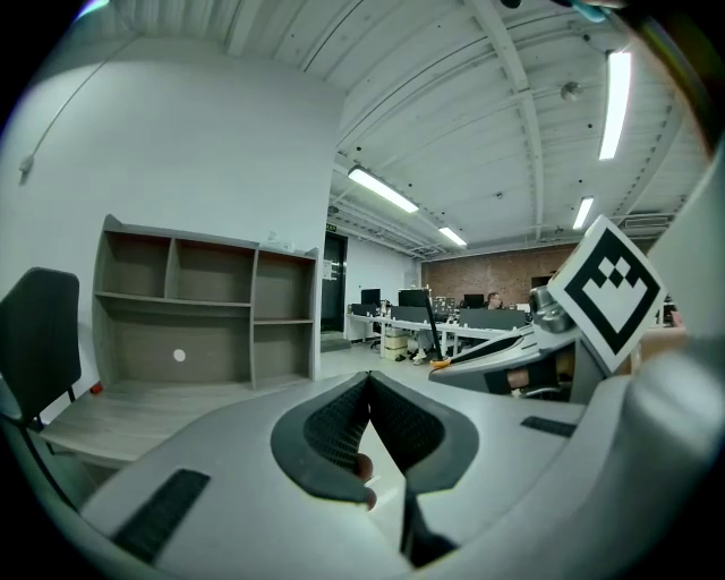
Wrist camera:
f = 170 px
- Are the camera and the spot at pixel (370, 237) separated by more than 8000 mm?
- No
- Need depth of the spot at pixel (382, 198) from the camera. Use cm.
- Close to 273.0 cm.
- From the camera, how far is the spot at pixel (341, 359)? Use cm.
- Roughly 287.1 cm from the viewpoint.
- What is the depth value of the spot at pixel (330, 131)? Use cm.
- 91.7 cm, roughly.
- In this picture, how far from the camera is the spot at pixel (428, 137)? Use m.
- It's about 1.435 m away.
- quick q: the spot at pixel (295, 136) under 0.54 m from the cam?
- No
